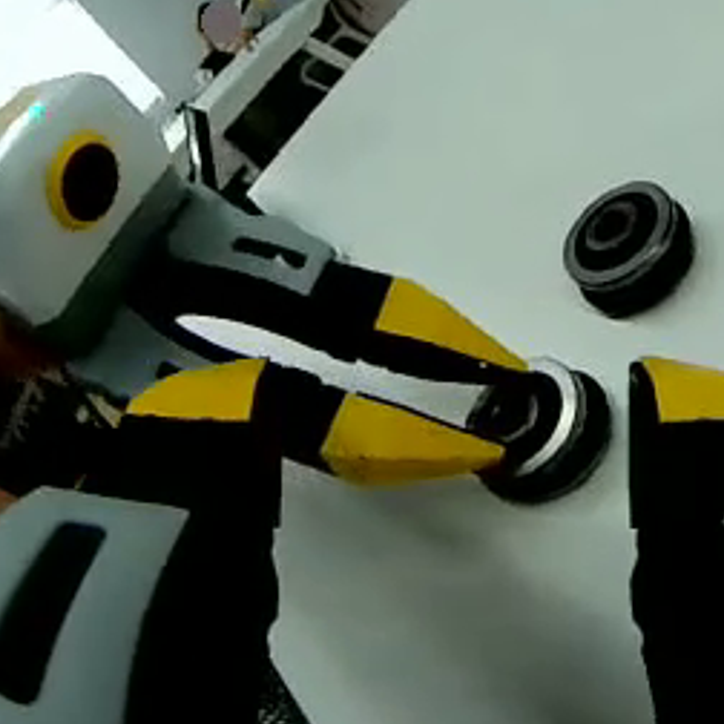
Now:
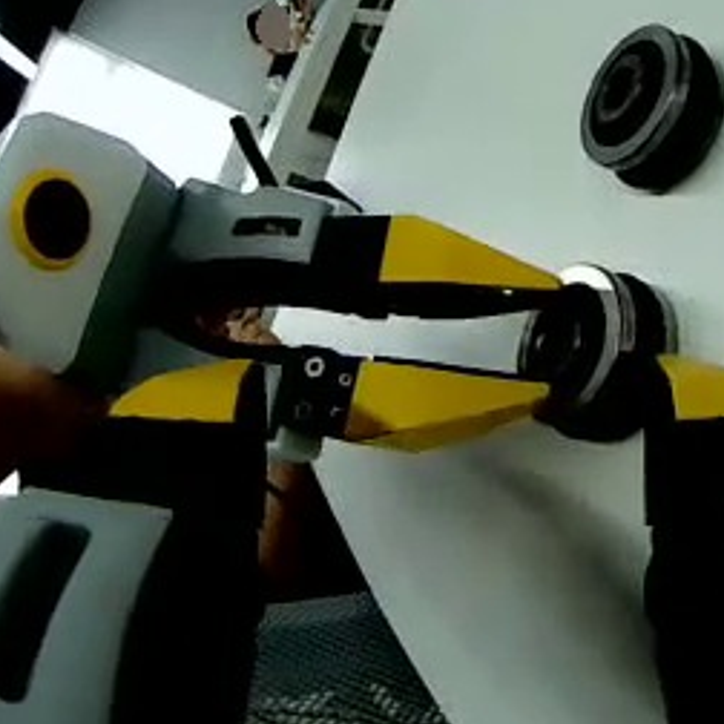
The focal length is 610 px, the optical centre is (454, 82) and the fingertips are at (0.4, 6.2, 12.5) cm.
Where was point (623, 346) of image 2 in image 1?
[572, 432]
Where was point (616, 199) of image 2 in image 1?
[581, 313]
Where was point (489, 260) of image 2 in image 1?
[473, 335]
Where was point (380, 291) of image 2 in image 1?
[369, 337]
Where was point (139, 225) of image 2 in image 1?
[149, 211]
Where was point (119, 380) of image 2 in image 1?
[89, 348]
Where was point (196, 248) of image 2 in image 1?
[193, 249]
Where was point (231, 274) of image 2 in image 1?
[221, 282]
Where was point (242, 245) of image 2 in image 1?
[241, 261]
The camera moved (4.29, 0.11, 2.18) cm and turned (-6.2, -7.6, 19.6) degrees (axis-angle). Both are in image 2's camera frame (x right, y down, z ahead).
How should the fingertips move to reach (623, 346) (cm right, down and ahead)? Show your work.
Same point in image 1: (572, 432)
Lens distortion: too large to triangulate
Depth by eye ≈ 12.0 cm
Right of the camera ≈ 3.7 cm
Down from the camera ≈ 5.7 cm
Offset = (right, down, depth) - fingertips = (3.7, 5.7, 12.0) - (0.4, 6.2, 12.5) = (3.3, -0.5, -0.5) cm
Between the fingers? maybe
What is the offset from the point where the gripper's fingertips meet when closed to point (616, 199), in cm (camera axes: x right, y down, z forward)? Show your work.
Same point in image 1: (581, 313)
Lens distortion: too large to triangulate
Depth by eye ≈ 17.6 cm
Right of the camera ≈ 4.8 cm
Down from the camera ≈ 3.5 cm
Offset = (right, down, depth) - fingertips = (4.8, 3.5, 17.6) - (0.4, 6.2, 12.5) = (4.4, -2.7, 5.1) cm
Between the fingers? no
